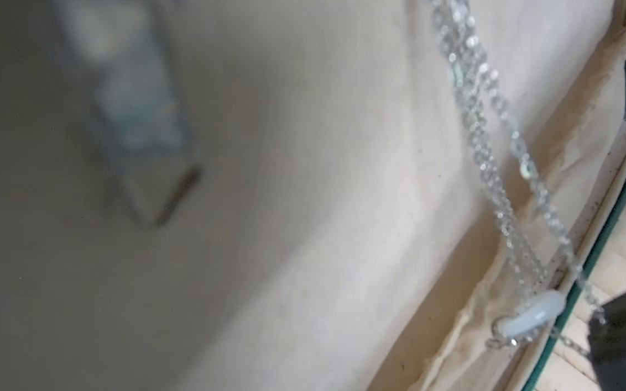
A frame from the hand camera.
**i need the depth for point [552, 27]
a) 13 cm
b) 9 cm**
b

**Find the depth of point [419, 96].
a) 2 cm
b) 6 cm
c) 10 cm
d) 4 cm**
b

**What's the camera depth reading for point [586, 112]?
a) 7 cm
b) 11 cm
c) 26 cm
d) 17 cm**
b

